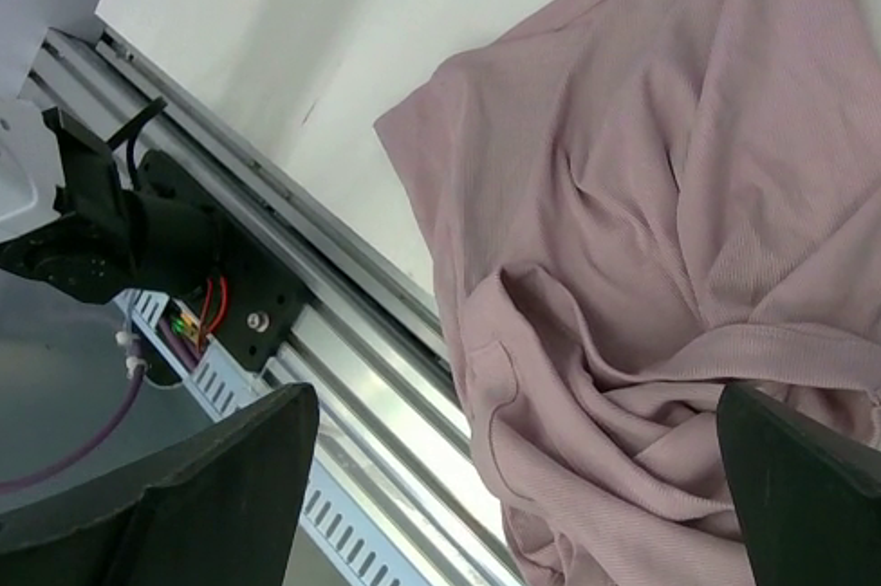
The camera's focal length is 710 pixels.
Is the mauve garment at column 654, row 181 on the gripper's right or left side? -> right
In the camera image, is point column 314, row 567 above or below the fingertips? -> below
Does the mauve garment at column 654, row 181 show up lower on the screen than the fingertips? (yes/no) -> no
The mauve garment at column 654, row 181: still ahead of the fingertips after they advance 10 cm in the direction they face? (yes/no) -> yes
